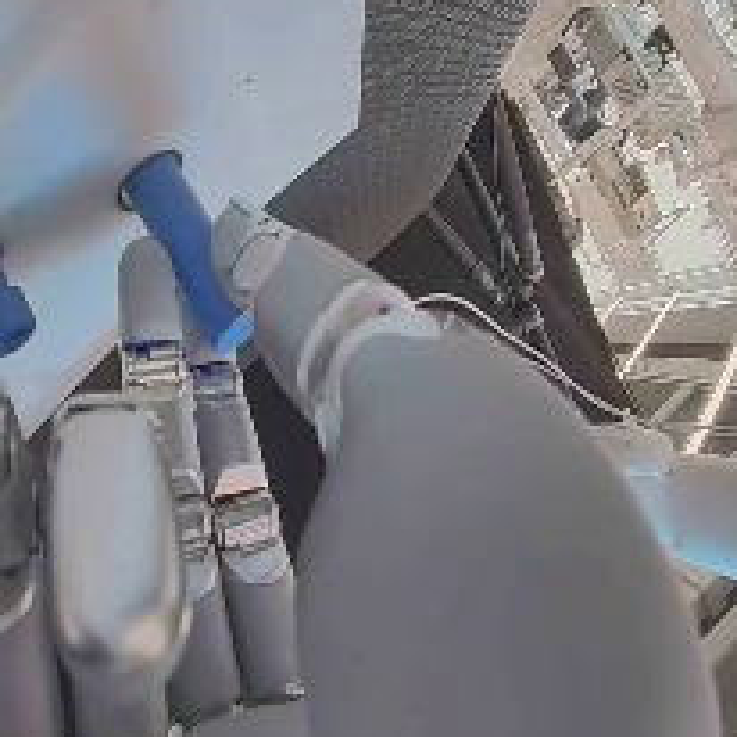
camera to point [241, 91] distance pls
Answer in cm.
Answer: 13.6 cm
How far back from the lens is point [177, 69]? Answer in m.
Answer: 0.106 m
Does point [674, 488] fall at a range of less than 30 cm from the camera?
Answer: no
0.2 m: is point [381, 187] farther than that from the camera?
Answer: yes
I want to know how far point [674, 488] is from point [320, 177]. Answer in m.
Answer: 0.411 m
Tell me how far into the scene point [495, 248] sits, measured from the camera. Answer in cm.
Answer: 72.9 cm
